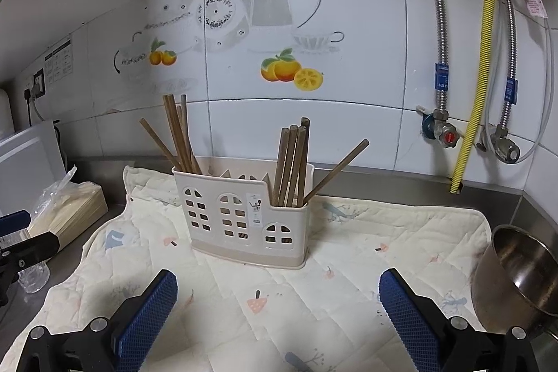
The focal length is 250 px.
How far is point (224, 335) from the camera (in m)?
0.265
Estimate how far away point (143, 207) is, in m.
0.478
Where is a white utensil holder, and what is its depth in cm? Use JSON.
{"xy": [232, 220], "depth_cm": 34.1}
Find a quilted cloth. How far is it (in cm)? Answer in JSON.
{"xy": [271, 361], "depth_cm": 23.5}
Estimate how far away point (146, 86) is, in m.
0.416
